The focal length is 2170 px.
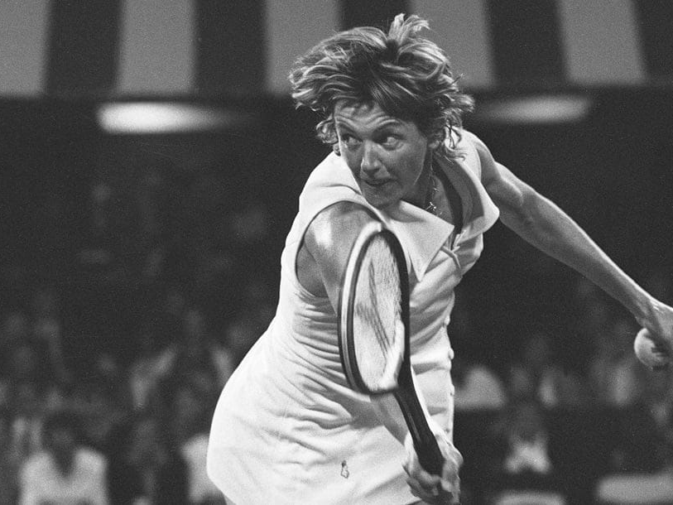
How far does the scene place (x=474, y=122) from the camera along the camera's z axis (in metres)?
9.02

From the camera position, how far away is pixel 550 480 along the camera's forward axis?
21.8 feet

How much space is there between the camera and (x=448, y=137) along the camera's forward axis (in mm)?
2949

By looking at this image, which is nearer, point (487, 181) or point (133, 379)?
point (487, 181)

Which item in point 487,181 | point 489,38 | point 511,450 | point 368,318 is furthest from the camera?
point 489,38

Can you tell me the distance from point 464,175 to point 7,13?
18.7 ft

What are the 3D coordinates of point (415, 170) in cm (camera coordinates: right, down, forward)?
(10, -10, 269)

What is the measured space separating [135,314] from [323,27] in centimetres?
131

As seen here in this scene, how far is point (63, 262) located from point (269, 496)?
5.55 metres

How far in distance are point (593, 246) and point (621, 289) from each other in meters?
0.10

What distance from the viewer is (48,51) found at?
27.4ft

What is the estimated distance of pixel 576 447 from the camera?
268 inches

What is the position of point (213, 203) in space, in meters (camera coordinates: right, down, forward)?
(-0.49, -0.20, 8.65)

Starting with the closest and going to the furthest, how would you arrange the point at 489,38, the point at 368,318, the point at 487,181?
the point at 368,318, the point at 487,181, the point at 489,38

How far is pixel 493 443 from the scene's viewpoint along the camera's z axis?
6.84 m

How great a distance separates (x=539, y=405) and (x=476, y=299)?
1.27m

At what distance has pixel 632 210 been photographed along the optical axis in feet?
29.4

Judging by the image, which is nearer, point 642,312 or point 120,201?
point 642,312

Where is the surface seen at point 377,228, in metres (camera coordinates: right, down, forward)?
(0.04, -0.03, 2.41)

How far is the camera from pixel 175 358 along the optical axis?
7701mm

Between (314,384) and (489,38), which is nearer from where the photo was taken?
(314,384)

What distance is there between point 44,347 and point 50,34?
3.94ft

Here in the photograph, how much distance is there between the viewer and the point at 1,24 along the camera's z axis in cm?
838
